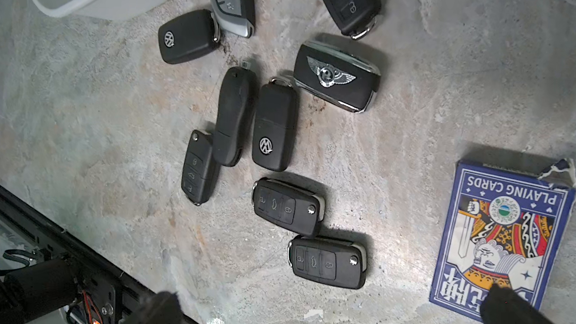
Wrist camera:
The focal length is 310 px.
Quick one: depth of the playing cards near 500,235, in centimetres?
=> 17.7 centimetres
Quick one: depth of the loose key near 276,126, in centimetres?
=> 23.8 centimetres
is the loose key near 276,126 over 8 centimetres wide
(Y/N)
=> N
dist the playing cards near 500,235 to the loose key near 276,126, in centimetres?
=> 16.8 centimetres
